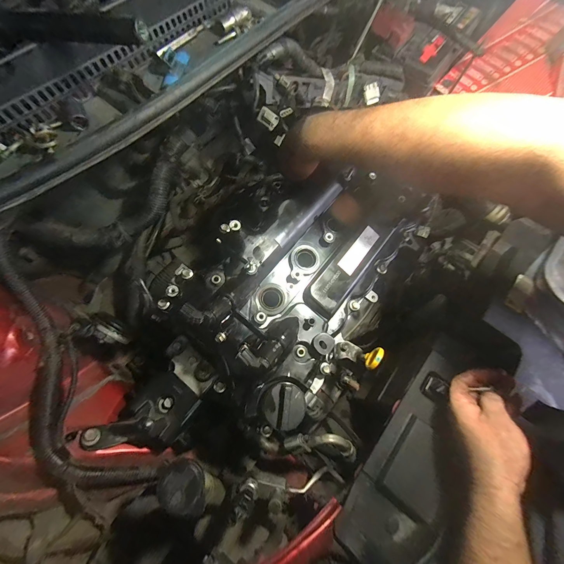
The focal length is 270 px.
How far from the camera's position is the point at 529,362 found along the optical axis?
39.4cm

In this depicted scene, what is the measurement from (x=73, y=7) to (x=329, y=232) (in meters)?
0.370

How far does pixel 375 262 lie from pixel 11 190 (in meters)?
0.443

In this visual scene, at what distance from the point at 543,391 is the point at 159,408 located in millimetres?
555

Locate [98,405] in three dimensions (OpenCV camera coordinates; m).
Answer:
(-0.268, 0.180, 0.391)

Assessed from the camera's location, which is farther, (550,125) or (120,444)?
(120,444)

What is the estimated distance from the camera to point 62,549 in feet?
1.145

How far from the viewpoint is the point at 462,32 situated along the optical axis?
0.512 meters

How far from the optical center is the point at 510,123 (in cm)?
24.7

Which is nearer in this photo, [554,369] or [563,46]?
[554,369]

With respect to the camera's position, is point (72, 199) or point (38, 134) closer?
point (38, 134)

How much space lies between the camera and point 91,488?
0.353 meters

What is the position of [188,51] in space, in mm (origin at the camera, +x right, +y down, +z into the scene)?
(-113, -281, 326)

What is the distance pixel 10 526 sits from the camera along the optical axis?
0.341 m

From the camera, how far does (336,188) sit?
43.8 cm

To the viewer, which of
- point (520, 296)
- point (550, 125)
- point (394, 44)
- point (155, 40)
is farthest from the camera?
point (394, 44)

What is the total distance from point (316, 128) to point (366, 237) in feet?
0.568

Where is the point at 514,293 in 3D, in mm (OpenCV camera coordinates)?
(371, 19, 428)

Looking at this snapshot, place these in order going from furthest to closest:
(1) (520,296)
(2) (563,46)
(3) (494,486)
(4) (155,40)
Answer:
(2) (563,46)
(1) (520,296)
(4) (155,40)
(3) (494,486)

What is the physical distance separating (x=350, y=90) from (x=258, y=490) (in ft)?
2.223

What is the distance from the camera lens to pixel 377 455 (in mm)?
378

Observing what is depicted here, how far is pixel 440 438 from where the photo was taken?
373mm

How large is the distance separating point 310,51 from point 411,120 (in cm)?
45.1
